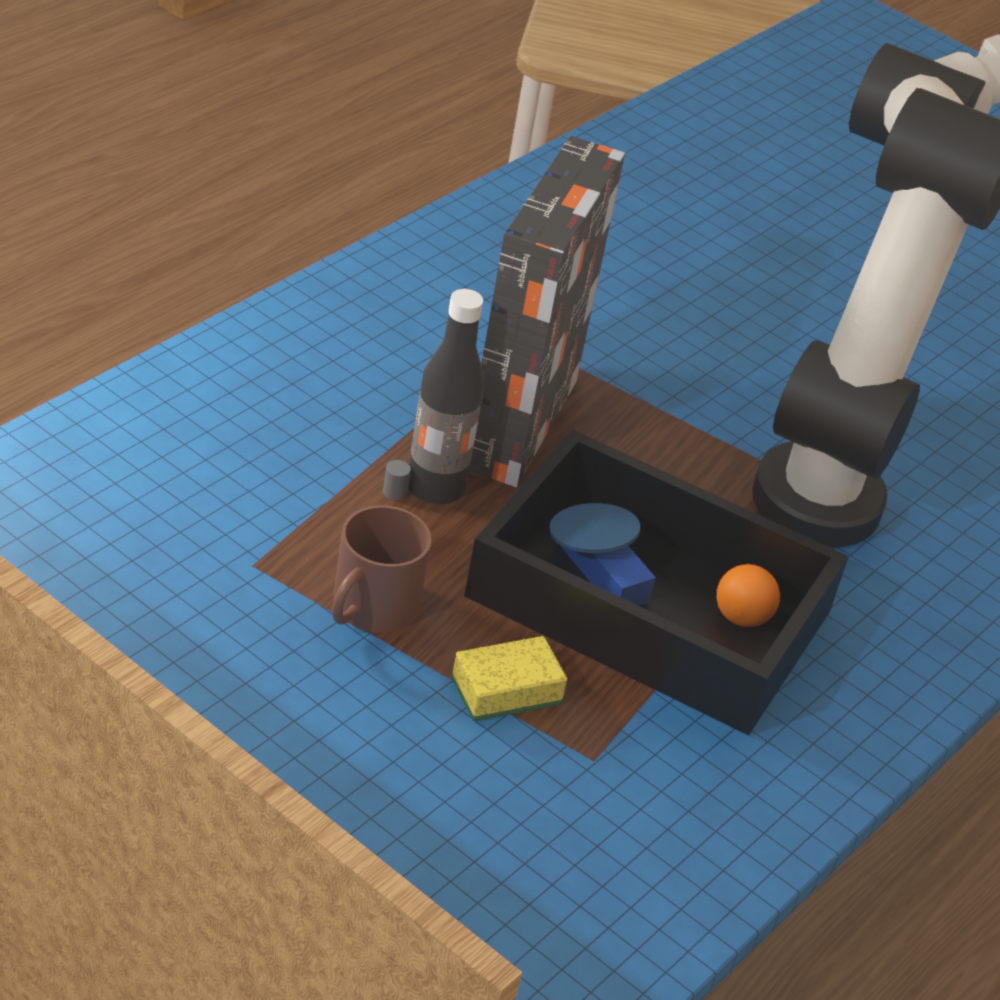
How long would a straight line from the cylinder at pixel (396, 480) to the point at (609, 634) be (metres)? Answer in a sentence. Answer: The point at (609, 634) lies at a distance from the cylinder at pixel (396, 480) of about 0.28 metres.
How far is the mug at pixel (381, 585) away from the sponge at pixel (509, 678) (metres)? Answer in a sentence. Answer: Between the mug at pixel (381, 585) and the sponge at pixel (509, 678), the distance is 0.14 metres.
Find the depth of the mug at pixel (381, 585). [metres] Answer in a sentence. Answer: The distance between the lens and the mug at pixel (381, 585) is 2.00 metres.
